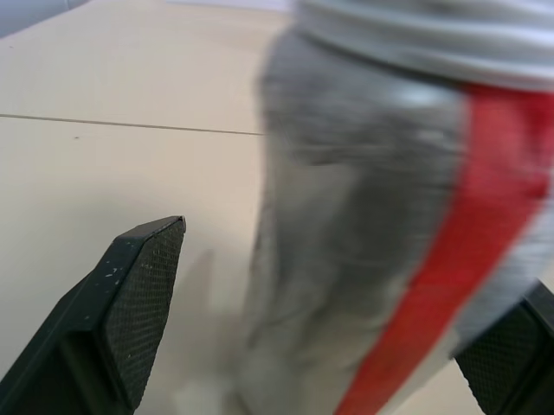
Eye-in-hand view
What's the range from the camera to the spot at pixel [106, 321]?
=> The depth is 0.059 m.
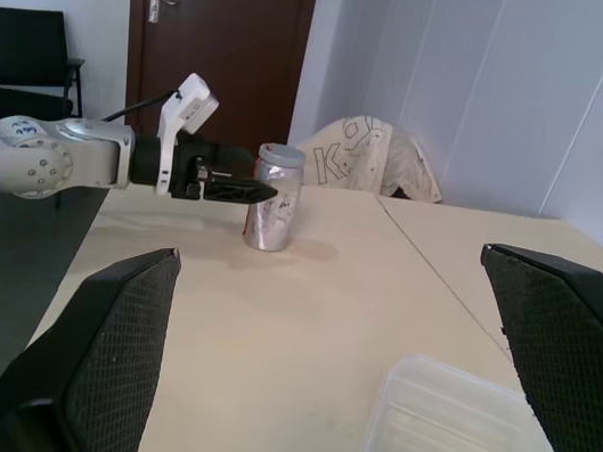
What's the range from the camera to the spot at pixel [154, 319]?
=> The depth is 0.085 m.
